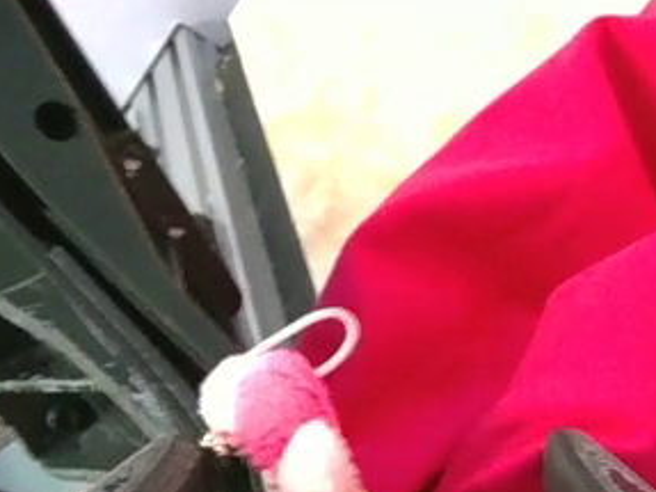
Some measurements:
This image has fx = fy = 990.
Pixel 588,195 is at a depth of 24 cm.
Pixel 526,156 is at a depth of 25 cm.
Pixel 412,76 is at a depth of 45 cm.
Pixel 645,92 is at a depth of 26 cm.
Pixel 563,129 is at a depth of 25 cm.
